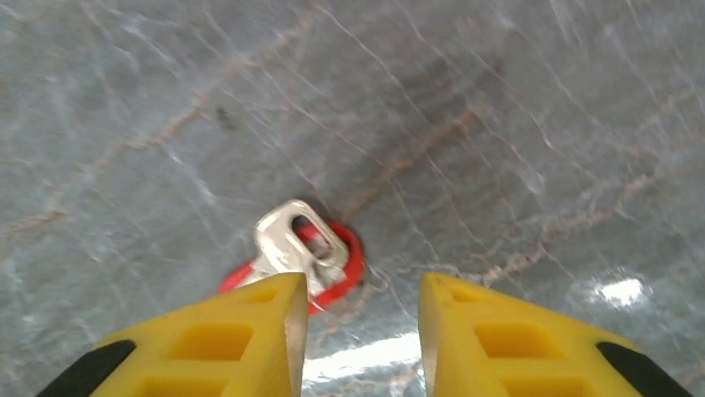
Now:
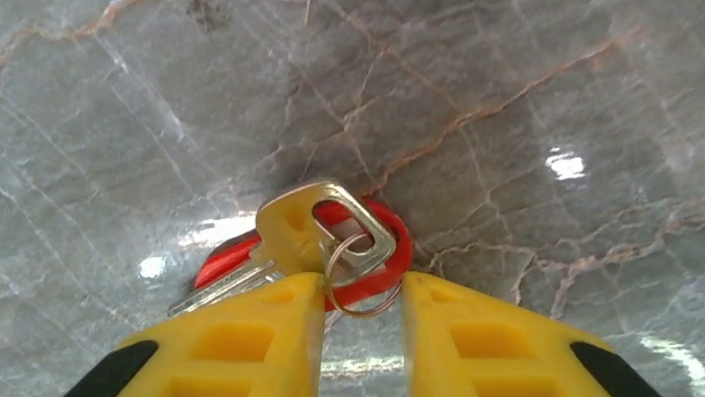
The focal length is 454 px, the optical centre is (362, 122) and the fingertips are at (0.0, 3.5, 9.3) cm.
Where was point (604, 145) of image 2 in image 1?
[484, 181]
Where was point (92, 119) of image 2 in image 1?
[155, 198]
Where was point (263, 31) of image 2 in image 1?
[260, 129]
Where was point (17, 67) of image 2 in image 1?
[115, 168]
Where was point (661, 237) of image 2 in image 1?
[542, 246]
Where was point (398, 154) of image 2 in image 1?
[351, 201]
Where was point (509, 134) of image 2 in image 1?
[420, 180]
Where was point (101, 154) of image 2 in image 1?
[159, 222]
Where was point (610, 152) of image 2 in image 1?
[488, 185]
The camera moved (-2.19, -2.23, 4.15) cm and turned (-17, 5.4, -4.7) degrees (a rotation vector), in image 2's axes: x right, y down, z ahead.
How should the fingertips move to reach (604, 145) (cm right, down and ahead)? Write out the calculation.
Same point in image 1: (484, 181)
Lens distortion: small
Corrected for the turn = (484, 181) rotated by (17, -5.4, 4.7) degrees = (440, 53)
Shift in x = 440 - 604 = -164 px
Pixels from centre = 440 - 362 = 78 px
Depth = (focal length * move right - pixels from centre * move ahead) / shift = (454 * (-2.19) - 78 * 4.15) / (-164) = (-994.26 - 323.7) / (-164) = -1317.96 / (-164) = 8.0 cm
Right of the camera = (x - centre x) * depth / focal length = (604 - 362) * 8.0 / 454 = 4.3 cm
Down from the camera = (y - centre y) * depth / focal length = (145 - 122) * 8.0 / 454 = 0.4 cm
Offset = (right, down, depth) - fingertips = (4.3, 0.4, 8.0) - (0.0, 3.5, 9.3) = (4.3, -3.1, -1.3) cm
Would closing now pinch that exact spot? no
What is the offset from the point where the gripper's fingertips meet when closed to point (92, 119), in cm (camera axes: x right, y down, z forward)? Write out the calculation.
Same point in image 1: (155, 198)
Lens distortion: small
Corrected for the turn = (155, 198) rotated by (17, -5.4, 4.7) degrees = (100, 43)
Shift in y = 43 - 119 = -76 px
Pixels from centre = 43 - 122 = -79 px
Depth = (focal length * move down - pixels from centre * move ahead) / shift = (454 * (-2.23) - (-79) * 4.15) / (-76) = (-1012.42 - (-327.85)) / (-76) = -684.57 / (-76) = 9.0 cm
Right of the camera = (x - centre x) * depth / focal length = (92 - 362) * 9.0 / 454 = -5.4 cm
Down from the camera = (y - centre y) * depth / focal length = (119 - 122) * 9.0 / 454 = -0.1 cm
Offset = (right, down, depth) - fingertips = (-5.4, -0.1, 9.0) - (0.0, 3.5, 9.3) = (-5.4, -3.6, -0.3) cm
Would closing now pinch that exact spot? no
